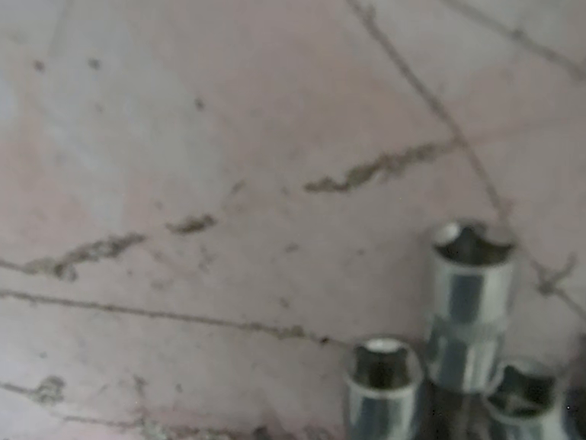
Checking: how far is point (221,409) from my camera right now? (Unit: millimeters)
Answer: about 78 mm
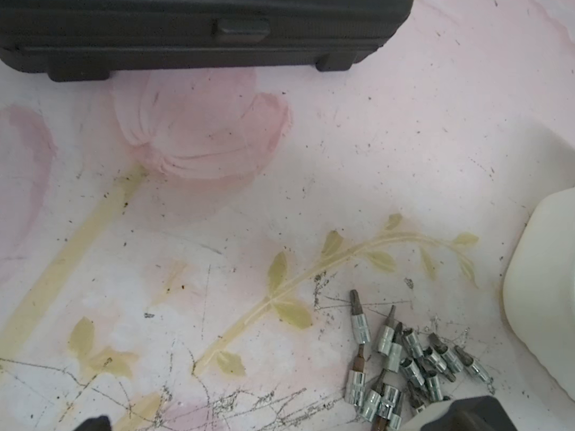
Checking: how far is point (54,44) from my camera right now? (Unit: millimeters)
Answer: about 164 mm
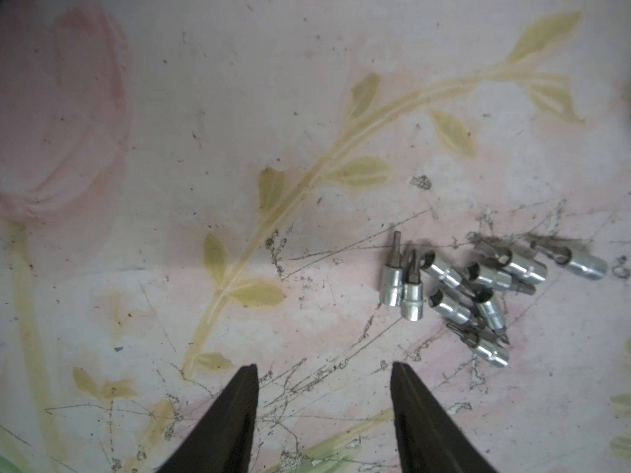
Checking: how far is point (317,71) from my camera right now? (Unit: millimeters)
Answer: about 111 mm
